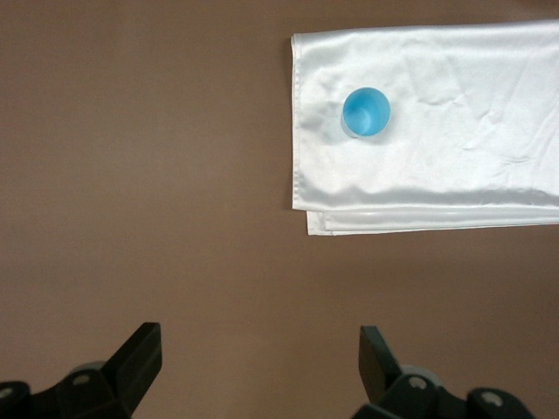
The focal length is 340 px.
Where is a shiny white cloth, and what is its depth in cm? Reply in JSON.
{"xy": [465, 156], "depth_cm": 61.0}
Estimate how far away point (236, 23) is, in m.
0.601
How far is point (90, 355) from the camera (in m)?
0.650
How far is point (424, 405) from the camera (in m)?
0.094
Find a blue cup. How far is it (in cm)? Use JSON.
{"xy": [365, 113], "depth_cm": 60.4}
